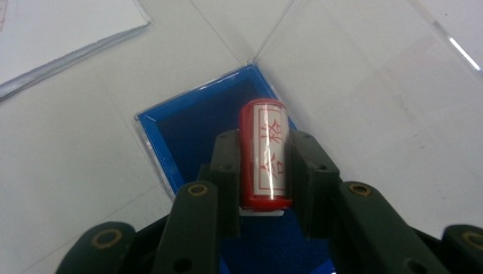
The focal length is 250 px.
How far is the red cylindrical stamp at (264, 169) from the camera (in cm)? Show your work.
Real size: about 4.3 cm
Edge pixels: (263, 99), (266, 210)
Size in pixels = sqrt((266 - 263)^2 + (210 - 99)^2) = 111 px
Distance from the camera = focal length * real size / size in pixels = 250 * 4.3 / 111 = 9.7 cm
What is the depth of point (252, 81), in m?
0.163
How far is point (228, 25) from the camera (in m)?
0.194
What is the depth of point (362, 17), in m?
0.207
